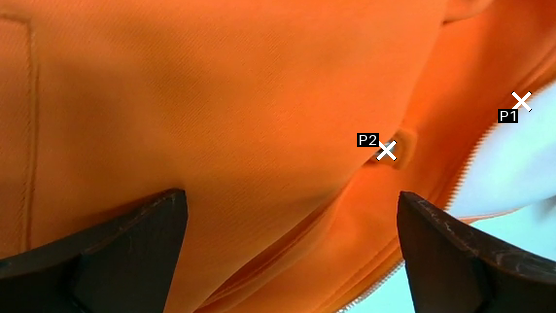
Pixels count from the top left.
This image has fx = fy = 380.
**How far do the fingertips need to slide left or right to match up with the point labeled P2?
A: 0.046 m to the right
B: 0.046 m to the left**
A: 0.046 m to the right

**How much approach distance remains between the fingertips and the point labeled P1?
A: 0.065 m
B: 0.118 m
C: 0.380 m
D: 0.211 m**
A: 0.065 m

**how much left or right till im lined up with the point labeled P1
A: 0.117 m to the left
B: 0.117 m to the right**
B: 0.117 m to the right

